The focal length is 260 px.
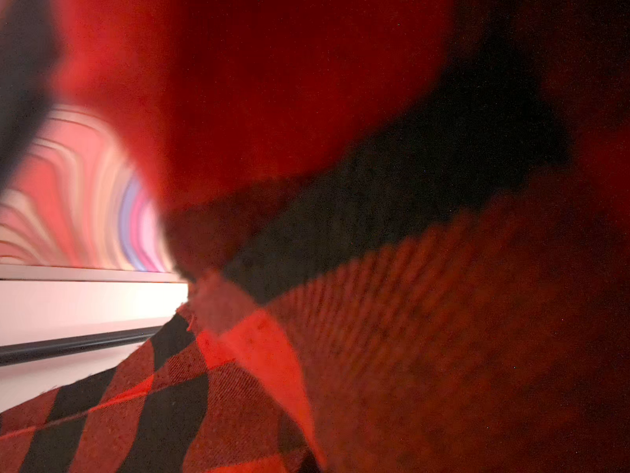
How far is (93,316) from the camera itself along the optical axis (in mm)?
418

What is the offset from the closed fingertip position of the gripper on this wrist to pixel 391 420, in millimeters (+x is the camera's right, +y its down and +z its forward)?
(4, -18, -48)

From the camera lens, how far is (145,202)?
45.1cm

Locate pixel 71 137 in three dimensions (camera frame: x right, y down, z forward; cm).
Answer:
(-28.4, -11.0, 34.1)

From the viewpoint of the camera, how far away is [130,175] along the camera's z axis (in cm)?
40.8

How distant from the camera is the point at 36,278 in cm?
40.9

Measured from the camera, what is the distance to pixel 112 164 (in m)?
0.385

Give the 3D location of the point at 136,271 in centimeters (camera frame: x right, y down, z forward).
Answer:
(-33.4, 6.1, 53.8)

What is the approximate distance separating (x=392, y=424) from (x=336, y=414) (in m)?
0.014

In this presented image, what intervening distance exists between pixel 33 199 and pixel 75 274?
0.129 meters

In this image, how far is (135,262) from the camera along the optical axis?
1.718 ft

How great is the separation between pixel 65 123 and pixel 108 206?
126 mm

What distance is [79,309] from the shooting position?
41.1 centimetres

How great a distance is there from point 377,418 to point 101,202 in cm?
49.0

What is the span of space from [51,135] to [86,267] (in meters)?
0.227

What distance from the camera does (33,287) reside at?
390 millimetres

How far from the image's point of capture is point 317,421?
0.201 ft

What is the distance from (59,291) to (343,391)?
19.92 inches

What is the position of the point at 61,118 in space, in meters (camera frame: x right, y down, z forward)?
(-0.279, -0.124, 0.323)
